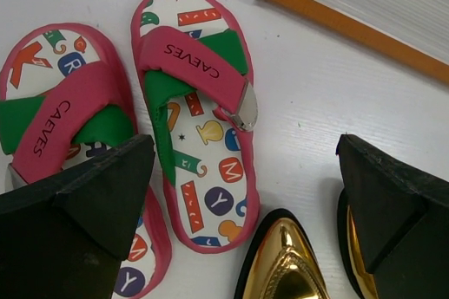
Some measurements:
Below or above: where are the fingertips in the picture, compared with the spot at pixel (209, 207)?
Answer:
above
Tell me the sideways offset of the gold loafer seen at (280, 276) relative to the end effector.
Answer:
0.025 metres to the right
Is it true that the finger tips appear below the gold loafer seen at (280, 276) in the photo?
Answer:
no
